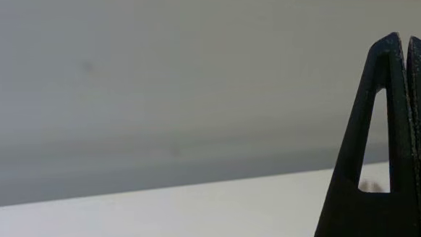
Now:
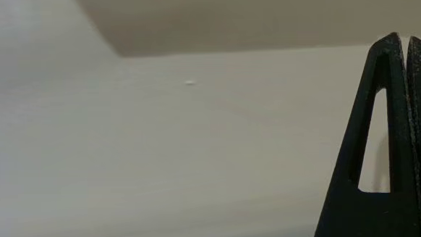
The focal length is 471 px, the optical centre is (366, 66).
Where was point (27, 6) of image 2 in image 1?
out of view
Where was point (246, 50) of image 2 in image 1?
out of view
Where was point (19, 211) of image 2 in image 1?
[193, 110]
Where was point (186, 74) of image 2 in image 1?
[327, 11]
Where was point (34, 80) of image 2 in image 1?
[241, 10]
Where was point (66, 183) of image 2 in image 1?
[229, 89]
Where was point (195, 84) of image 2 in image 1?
[330, 19]
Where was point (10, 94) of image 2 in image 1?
[224, 19]
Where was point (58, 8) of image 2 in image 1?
out of view
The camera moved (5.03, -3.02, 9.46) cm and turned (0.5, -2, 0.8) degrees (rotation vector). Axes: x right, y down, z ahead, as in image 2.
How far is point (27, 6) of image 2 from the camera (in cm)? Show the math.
Match in image 1: out of view, so can't triangulate
Depth by eye: about 13.1 cm
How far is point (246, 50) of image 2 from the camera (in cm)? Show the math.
Match in image 1: out of view, so can't triangulate
Depth by eye: about 16.3 cm
